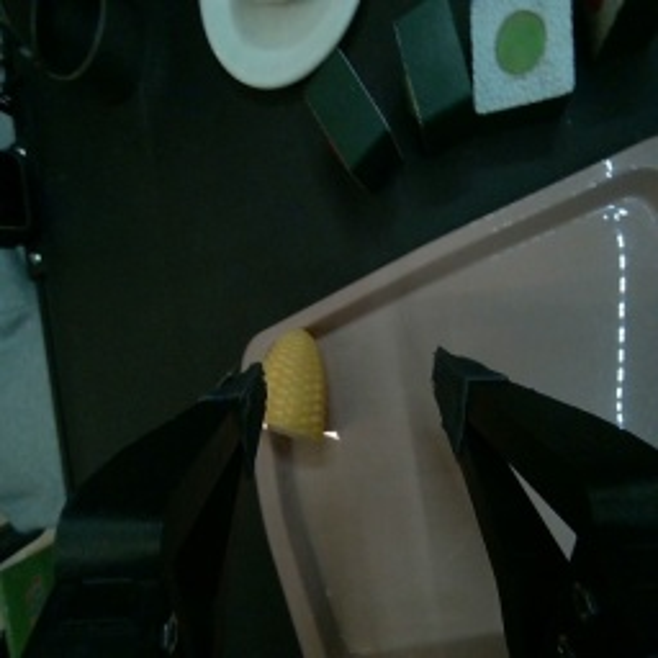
In this photo, of the point at [145, 535] and the pink tray at [528, 309], the more distant one is the pink tray at [528, 309].
In this photo, of the point at [57, 237] and the point at [394, 538], the more distant one is the point at [57, 237].
In this photo, of the point at [618, 145] and the point at [528, 425], the more distant one is the point at [618, 145].
The point at [245, 530] appears at a camera distance of 225 mm.
In this image, the depth of the point at [204, 299] is roughly 235 mm.
The 3D distance between the point at [145, 535] and the pink tray at [528, 309] comes to 169 mm.
The 3D distance between the point at [204, 299] and the point at [245, 530] comes to 101 mm.
